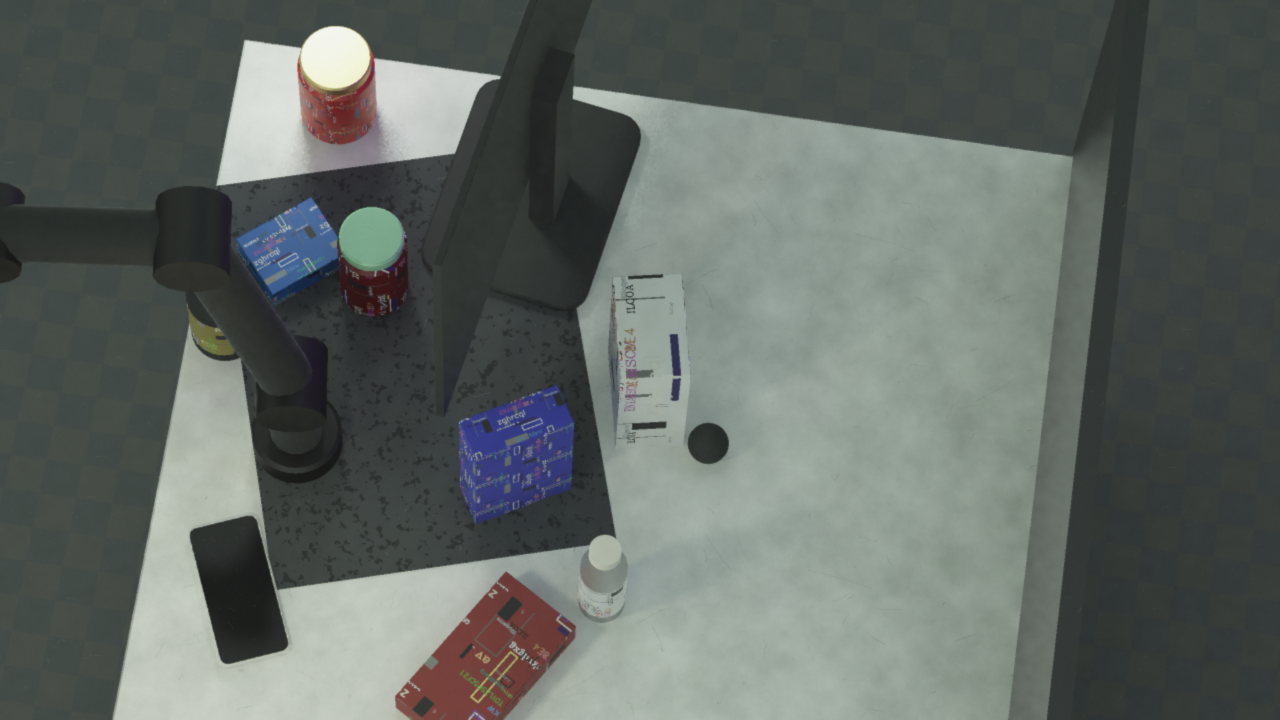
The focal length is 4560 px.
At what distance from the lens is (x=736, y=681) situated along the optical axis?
429.7cm

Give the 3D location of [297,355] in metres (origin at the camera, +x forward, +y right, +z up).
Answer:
(4.164, -0.313, 0.004)

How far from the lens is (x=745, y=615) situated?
4323 millimetres

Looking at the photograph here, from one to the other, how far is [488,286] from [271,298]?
232mm

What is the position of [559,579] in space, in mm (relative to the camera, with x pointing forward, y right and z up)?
(4331, -76, -208)

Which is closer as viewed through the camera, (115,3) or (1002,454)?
(1002,454)

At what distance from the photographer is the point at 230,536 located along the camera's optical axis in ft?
14.20

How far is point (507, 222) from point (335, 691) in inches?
18.58

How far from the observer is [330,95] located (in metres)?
4.40

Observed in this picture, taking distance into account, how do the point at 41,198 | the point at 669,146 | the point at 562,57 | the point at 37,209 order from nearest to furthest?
the point at 37,209, the point at 562,57, the point at 669,146, the point at 41,198

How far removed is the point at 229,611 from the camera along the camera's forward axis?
429.9 centimetres

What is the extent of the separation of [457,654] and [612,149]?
55.4cm

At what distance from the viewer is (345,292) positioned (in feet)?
14.43

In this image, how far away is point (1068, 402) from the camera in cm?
408.6

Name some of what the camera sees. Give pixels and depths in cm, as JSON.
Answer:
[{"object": "jar", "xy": [373, 262], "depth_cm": 431.4}]

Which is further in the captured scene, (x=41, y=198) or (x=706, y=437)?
(x=41, y=198)

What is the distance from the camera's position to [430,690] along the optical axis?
4.25m

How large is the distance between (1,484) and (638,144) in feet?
3.10
